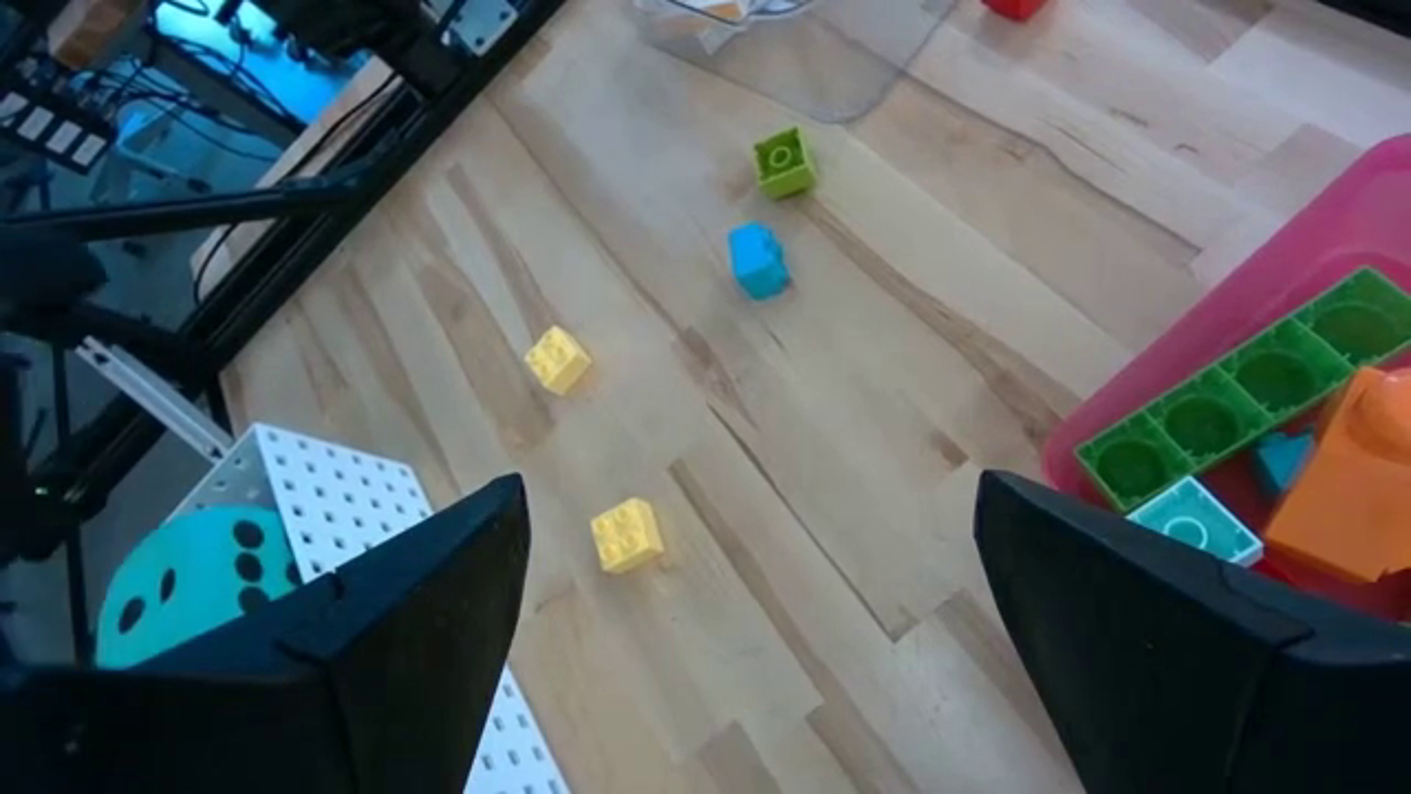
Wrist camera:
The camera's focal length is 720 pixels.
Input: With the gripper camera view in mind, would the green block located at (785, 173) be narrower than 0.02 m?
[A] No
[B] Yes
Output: [A]
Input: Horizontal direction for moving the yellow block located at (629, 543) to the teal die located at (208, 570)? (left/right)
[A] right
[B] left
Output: [B]
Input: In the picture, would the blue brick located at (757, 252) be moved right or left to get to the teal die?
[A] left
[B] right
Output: [A]
